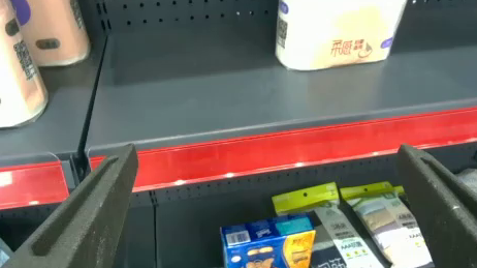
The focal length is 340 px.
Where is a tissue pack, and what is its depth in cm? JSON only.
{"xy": [337, 24], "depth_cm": 40.2}
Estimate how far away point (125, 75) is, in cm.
44.0
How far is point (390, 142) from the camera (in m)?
0.373
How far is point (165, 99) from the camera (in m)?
0.392
